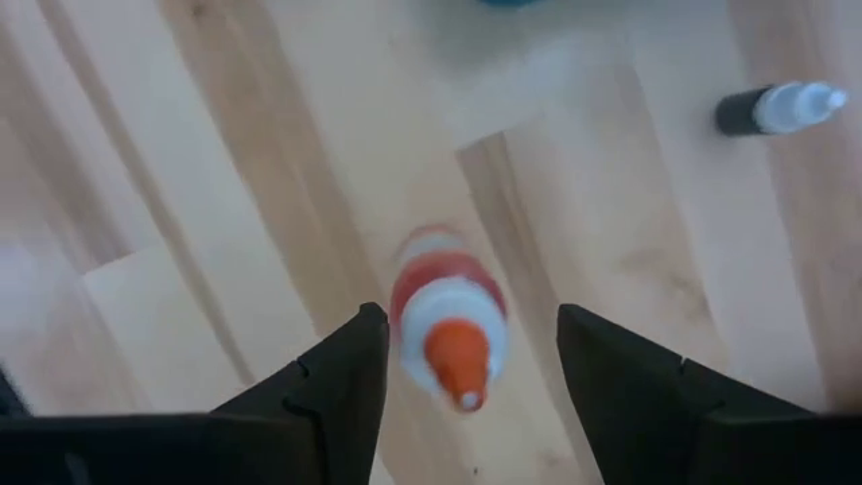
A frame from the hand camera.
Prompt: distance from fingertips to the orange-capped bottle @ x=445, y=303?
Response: 0.9cm.

